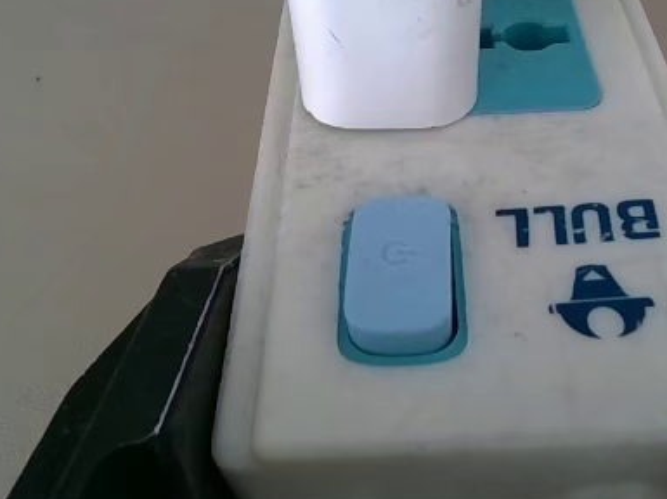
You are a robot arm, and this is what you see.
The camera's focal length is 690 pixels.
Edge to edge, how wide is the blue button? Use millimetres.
12

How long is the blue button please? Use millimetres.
17

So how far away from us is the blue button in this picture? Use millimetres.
69

